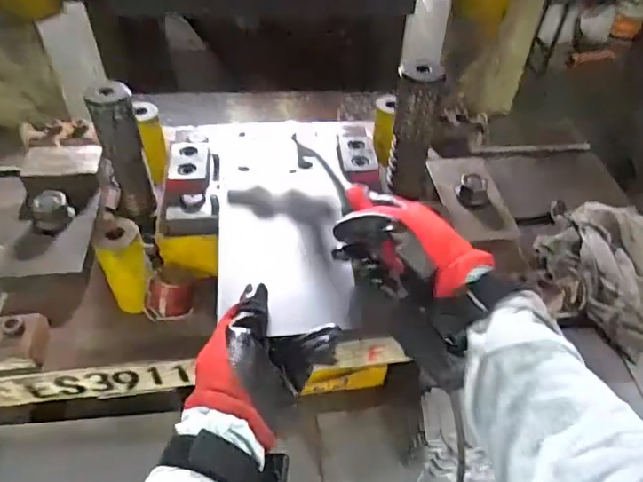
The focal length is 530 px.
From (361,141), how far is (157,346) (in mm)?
308

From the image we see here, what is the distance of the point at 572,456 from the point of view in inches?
11.25

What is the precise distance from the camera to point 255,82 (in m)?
2.48

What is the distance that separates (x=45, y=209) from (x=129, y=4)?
178.2 centimetres

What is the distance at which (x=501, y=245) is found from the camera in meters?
0.62

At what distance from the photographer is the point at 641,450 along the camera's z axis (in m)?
0.28

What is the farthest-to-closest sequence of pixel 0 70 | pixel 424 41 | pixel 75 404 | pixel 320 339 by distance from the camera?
pixel 424 41 > pixel 0 70 > pixel 75 404 > pixel 320 339

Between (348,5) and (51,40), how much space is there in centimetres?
149.6

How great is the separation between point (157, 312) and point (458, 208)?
361 mm

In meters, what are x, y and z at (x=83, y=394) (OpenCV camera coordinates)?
(-0.232, 0.150, 0.542)

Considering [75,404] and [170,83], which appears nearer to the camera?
[75,404]

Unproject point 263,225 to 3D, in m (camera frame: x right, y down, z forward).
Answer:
(-0.057, -0.015, 0.537)

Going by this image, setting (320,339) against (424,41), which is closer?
(320,339)

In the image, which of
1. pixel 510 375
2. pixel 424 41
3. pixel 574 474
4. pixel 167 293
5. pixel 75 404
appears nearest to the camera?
pixel 574 474

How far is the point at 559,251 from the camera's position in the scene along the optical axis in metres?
0.79

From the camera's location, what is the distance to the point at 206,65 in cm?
239.8

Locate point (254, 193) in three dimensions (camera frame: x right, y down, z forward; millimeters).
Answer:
(-70, -49, 567)

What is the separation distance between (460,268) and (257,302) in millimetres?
169

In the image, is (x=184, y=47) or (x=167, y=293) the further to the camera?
(x=184, y=47)

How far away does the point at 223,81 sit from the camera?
8.061ft

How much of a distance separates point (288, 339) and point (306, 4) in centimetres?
213.7

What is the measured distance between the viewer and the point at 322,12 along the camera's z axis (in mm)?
2294

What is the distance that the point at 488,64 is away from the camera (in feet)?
3.25
